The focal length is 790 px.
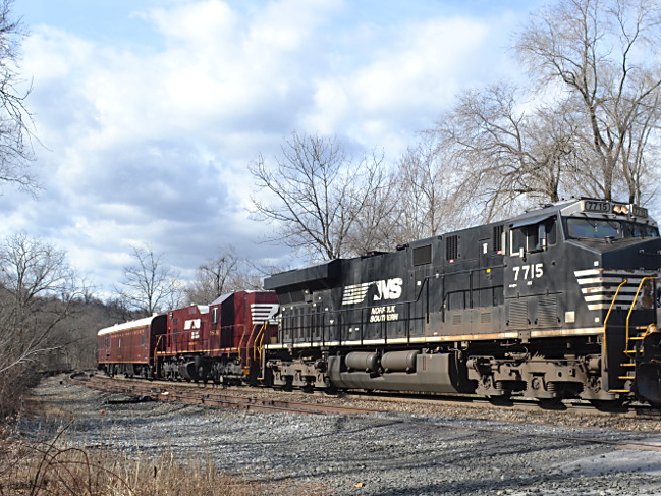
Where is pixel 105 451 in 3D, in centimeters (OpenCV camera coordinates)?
(-260, 236, 925)

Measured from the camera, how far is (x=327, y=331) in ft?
69.6

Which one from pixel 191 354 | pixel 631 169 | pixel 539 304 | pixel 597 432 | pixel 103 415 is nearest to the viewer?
pixel 597 432

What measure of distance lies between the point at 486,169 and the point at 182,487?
76.3 feet

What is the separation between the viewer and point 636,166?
2644cm

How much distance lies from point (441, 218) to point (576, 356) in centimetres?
1606

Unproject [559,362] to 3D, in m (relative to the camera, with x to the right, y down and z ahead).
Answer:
(4.00, 1.99, 13.68)

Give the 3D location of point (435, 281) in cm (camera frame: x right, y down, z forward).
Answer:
(231, 74, 1726)

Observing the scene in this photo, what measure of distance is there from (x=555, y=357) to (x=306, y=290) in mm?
10019

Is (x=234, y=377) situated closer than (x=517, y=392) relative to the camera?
No

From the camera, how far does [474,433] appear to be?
11.4 m

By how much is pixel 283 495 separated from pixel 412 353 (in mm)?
10165

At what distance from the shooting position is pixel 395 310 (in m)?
18.5

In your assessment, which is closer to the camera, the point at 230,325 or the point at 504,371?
the point at 504,371

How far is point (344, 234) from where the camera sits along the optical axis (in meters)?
36.6

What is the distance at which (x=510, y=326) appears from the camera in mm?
14711

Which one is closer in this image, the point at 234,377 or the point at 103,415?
the point at 103,415

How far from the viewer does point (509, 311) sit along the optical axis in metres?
14.8

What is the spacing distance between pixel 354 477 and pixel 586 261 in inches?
256

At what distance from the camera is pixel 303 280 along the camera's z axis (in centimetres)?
2273

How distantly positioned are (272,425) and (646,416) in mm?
6352

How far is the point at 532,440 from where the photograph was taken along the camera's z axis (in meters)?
10.4

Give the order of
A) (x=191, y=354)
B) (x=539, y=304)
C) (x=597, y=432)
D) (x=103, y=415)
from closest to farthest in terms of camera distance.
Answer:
(x=597, y=432), (x=539, y=304), (x=103, y=415), (x=191, y=354)
